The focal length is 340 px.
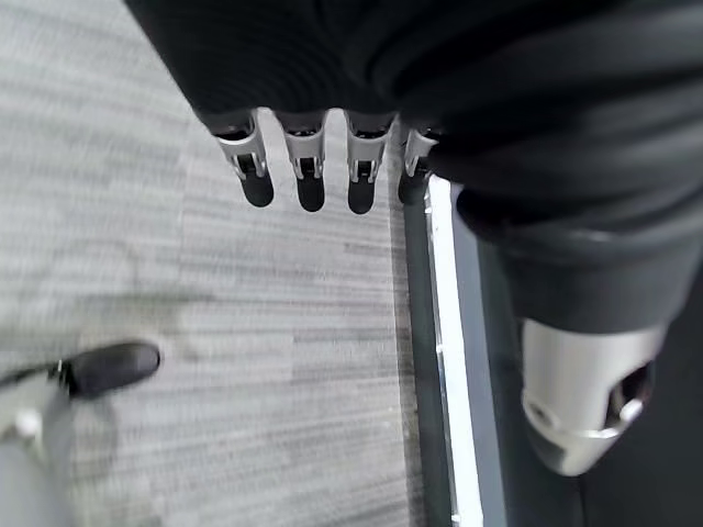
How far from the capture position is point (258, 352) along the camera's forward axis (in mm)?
593

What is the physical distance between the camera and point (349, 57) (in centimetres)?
6.2

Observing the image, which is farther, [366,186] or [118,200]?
[118,200]

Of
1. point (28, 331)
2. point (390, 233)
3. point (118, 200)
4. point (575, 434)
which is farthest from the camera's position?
point (390, 233)

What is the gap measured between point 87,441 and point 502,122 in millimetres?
626

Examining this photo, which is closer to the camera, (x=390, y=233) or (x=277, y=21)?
(x=277, y=21)

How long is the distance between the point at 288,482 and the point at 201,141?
0.61 meters

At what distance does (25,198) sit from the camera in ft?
1.59

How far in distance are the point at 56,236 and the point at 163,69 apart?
34.4 cm

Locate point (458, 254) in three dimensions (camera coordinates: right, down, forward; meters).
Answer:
(0.187, -0.054, 0.643)

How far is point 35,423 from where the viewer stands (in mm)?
291

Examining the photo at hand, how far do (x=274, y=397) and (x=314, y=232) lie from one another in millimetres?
319

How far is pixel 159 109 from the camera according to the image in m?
0.59

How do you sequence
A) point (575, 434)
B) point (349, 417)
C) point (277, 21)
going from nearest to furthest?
point (277, 21) < point (575, 434) < point (349, 417)

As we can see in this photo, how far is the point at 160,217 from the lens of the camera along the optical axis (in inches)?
22.09

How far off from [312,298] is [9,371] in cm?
43.5

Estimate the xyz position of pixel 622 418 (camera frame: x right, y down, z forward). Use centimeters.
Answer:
(6.7, 3.5, 8.7)

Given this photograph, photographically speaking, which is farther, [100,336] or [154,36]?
[100,336]

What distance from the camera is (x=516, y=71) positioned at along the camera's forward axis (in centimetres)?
4.2

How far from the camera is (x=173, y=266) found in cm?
55.6

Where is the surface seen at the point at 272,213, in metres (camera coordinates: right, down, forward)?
(-0.163, -0.132, 0.650)

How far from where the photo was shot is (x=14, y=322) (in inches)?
18.02

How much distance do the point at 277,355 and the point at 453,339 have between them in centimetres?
31.2
